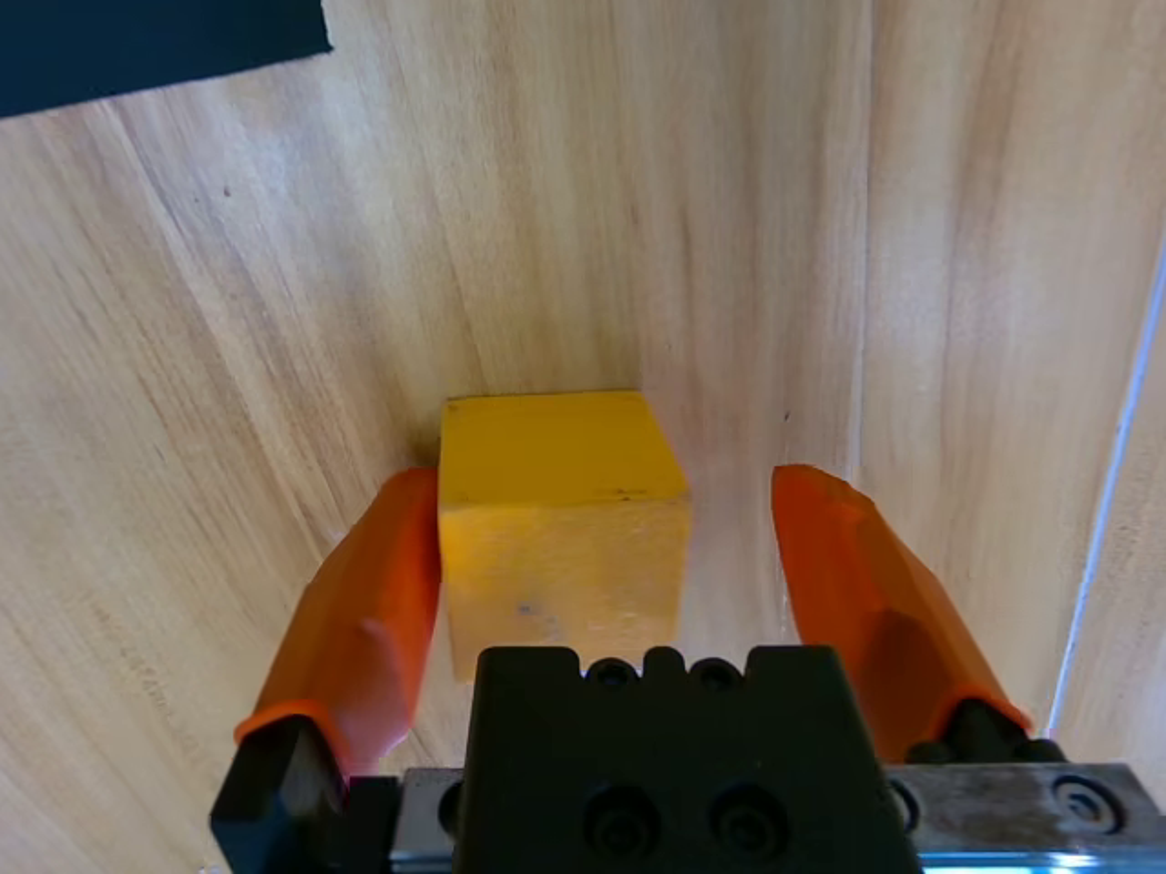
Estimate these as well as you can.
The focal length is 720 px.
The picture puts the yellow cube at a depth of 11.1 cm.
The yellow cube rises 4.1 cm from the table.
